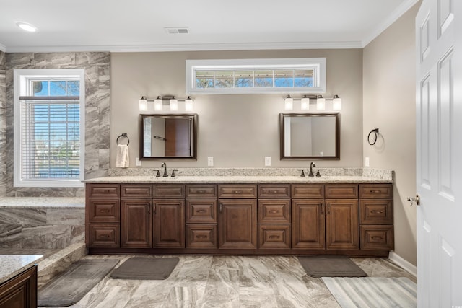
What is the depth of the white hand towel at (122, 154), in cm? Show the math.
Edge pixels: (122, 144), (122, 167)
True span ≈ 32.8 cm
Span in the image = 167 − 144 = 23 px
Focal length ≈ 280 px
Depth = focal length × true span / span in the image = 280 × 32.8 / 23 = 399.3 cm
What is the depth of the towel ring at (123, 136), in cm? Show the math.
Edge pixels: (115, 139), (129, 140)
True span ≈ 19.8 cm
Span in the image = √((129 − 115)² + (140 − 139)²) = 14 px
Depth = focal length × true span / span in the image = 280 × 19.8 / 14 = 396.0 cm
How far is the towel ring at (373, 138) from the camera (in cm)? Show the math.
Edge pixels: (376, 128), (370, 145)
True span ≈ 23.6 cm
Span in the image = √((376 − 370)² + (145 − 128)²) = 18 px
Depth = focal length × true span / span in the image = 280 × 23.6 / 18 = 367.1 cm
